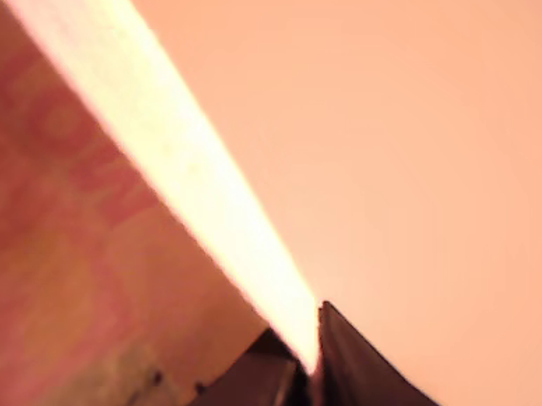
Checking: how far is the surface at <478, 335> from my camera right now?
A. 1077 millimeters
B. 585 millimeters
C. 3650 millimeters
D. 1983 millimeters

B.

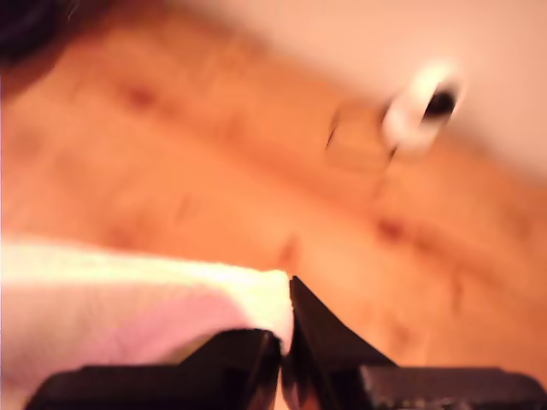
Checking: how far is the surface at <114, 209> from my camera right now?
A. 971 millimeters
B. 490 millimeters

B.

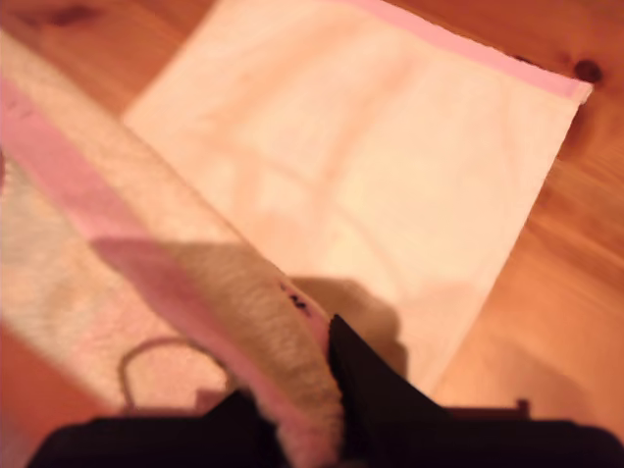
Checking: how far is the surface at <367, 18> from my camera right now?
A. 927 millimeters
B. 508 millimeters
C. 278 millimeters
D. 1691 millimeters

C.

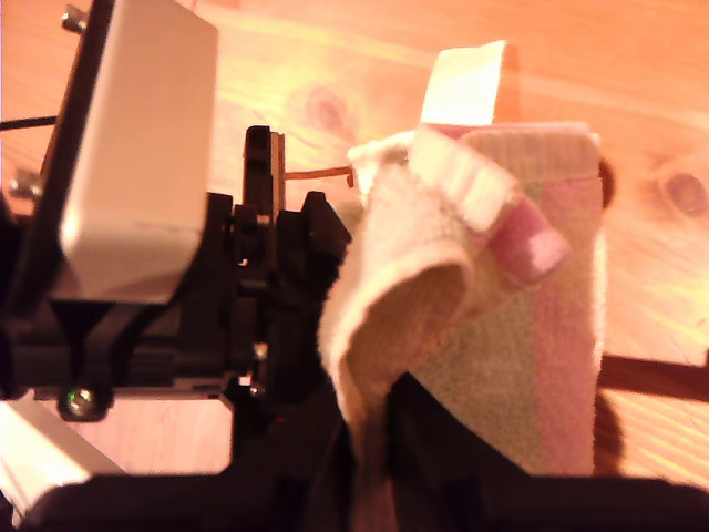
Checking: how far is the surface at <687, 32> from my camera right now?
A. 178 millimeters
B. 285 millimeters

A.

